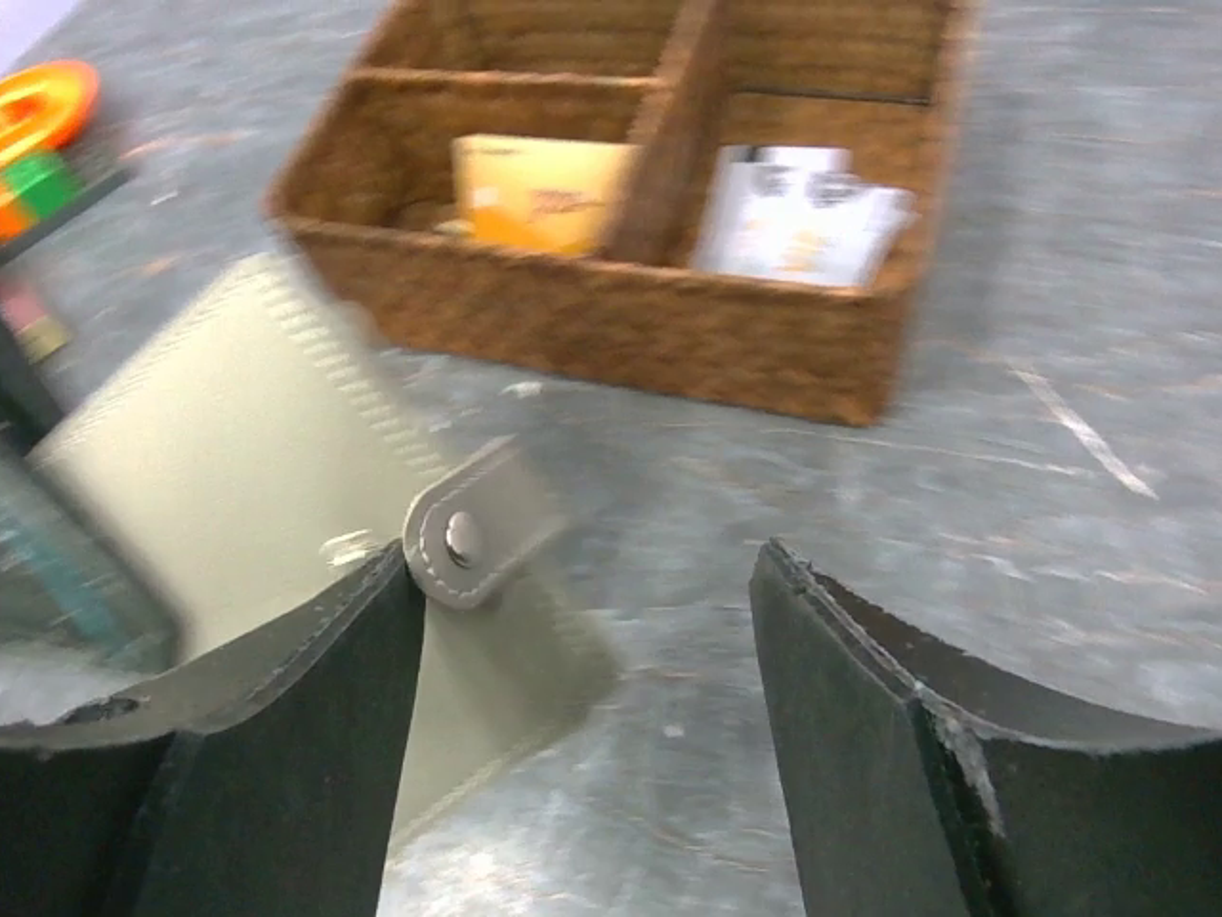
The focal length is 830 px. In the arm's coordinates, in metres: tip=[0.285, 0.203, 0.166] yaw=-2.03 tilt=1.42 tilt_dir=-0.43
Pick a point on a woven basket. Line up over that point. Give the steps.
Woven basket: at (688, 77)
Spot straight below the gripper: (680, 738)
Error right in the picture ≈ 0.023 m
Error up in the picture ≈ 0.257 m
Picture right, in the arm's axes = (cos(yaw), sin(yaw)) = (cos(-2.03), sin(-2.03)) = (-0.443, -0.896)
Picture up, in the arm's axes = (-sin(yaw), cos(yaw)) = (0.896, -0.443)
Move = error right · picture right + error up · picture up = 0.023 · (-0.443, -0.896) + 0.257 · (0.896, -0.443) = (0.220, -0.134) m
Target = tip + move = (0.285, 0.203) + (0.220, -0.134) = (0.505, 0.069) m
Length of the move = √(0.220² + (-0.134)²) = 0.258 m
Lined up before moving (within 0.02 m)? 0.258 ≥ 0.02, so no
